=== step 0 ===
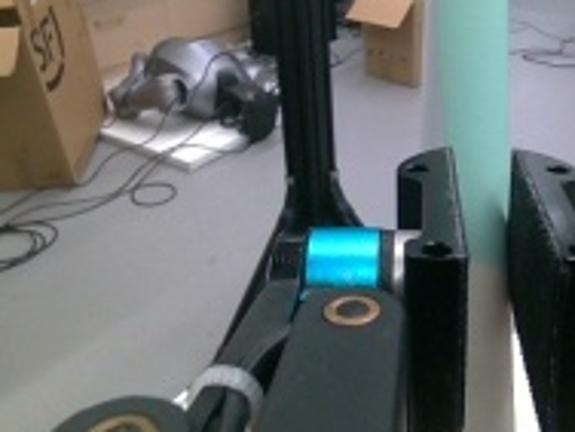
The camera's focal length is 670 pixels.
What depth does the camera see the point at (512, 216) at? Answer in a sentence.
Its depth is about 0.09m.
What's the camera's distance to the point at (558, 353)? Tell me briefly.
Depth: 0.08m.
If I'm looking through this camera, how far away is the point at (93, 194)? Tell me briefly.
Roughly 2.16m.
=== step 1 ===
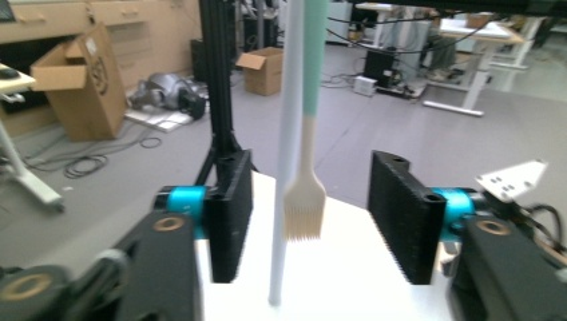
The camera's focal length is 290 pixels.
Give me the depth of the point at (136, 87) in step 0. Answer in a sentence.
It's 2.51m away.
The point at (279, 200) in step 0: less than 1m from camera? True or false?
False.
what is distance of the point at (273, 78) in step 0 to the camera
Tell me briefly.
Around 2.54m.
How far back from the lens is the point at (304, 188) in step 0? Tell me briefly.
About 1.40m.
